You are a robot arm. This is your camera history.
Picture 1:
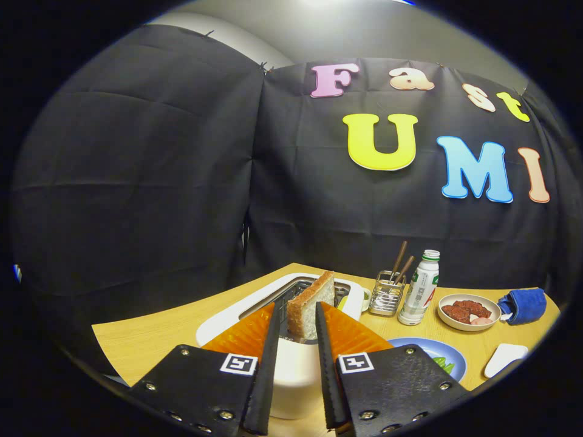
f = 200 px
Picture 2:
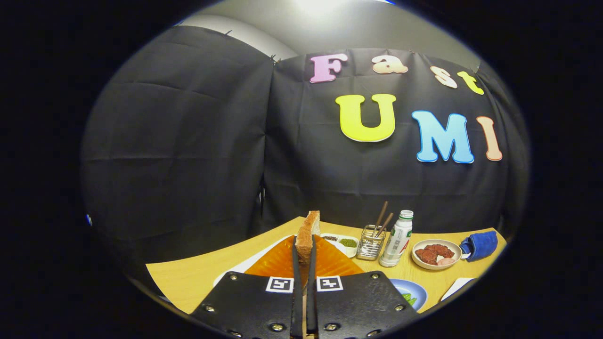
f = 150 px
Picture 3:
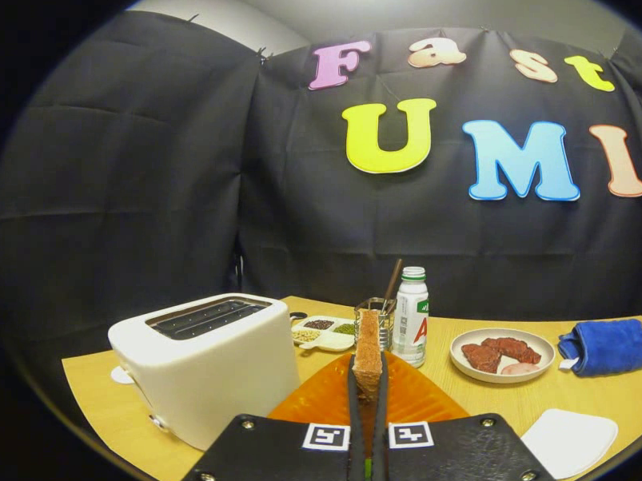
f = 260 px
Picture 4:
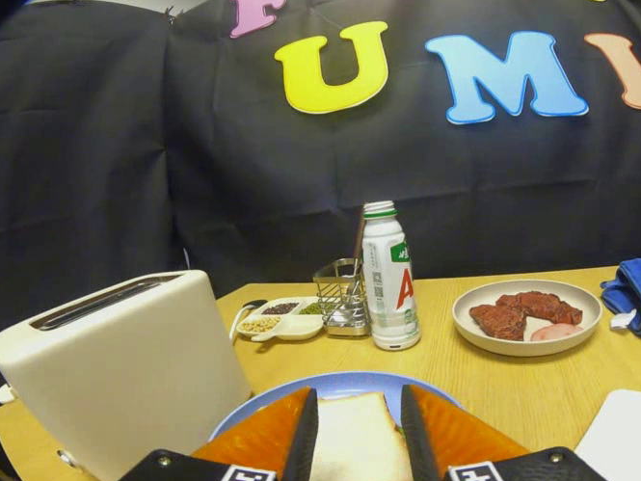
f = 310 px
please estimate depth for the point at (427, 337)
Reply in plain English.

Judging by eye, the point at (427, 337) is 37.2 cm from the camera.

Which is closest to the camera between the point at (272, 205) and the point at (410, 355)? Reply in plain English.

Of the two, the point at (272, 205) and the point at (410, 355), the one nearest the camera is the point at (410, 355).

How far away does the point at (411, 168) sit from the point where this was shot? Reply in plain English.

The distance between the lens and the point at (411, 168) is 64.0 cm.

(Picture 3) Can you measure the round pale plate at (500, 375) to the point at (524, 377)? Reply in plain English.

The direct distance between the round pale plate at (500, 375) and the point at (524, 377) works out to 4.1 cm.

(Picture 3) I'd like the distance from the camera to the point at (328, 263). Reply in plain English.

The depth of the point at (328, 263) is 81.8 cm.

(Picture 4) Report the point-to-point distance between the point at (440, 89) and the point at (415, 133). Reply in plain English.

The estimated distance from the point at (415, 133) to the point at (440, 89) is 14.2 cm.

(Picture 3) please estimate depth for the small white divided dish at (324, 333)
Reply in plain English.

Seen from the camera, the small white divided dish at (324, 333) lies at a depth of 53.9 cm.

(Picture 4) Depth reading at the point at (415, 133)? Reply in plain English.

Judging by eye, the point at (415, 133) is 62.3 cm from the camera.

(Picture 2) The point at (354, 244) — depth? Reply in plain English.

The image puts the point at (354, 244) at a depth of 46.5 cm.

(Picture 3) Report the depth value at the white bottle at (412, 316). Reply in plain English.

Looking through the camera, the white bottle at (412, 316) is about 36.8 cm away.

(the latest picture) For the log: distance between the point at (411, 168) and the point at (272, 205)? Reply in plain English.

In the real scene, the point at (411, 168) and the point at (272, 205) are separated by 35.5 cm, point to point.

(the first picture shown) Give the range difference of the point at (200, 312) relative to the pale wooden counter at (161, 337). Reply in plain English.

The depth of the point at (200, 312) exceeds that of the pale wooden counter at (161, 337) by 13.1 cm.

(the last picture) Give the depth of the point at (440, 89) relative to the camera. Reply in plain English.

The scene depth at the point at (440, 89) is 58.2 cm.

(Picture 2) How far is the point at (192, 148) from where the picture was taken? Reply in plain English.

The estimated depth of the point at (192, 148) from the camera is 52.3 cm.

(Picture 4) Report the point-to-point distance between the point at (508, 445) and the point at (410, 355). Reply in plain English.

As the crow flies, the point at (508, 445) to the point at (410, 355) is 29.2 cm.

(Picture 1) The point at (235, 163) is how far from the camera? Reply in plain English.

From the lens, the point at (235, 163) is about 81.9 cm away.

